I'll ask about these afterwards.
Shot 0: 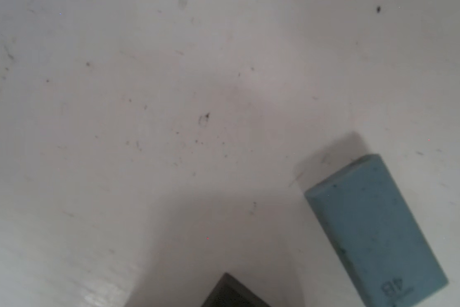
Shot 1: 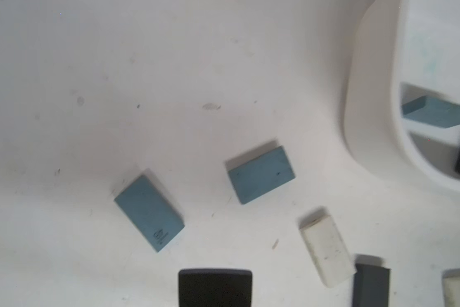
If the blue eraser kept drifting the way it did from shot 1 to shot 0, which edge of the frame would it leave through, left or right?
right
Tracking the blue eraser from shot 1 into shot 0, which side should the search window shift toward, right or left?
right
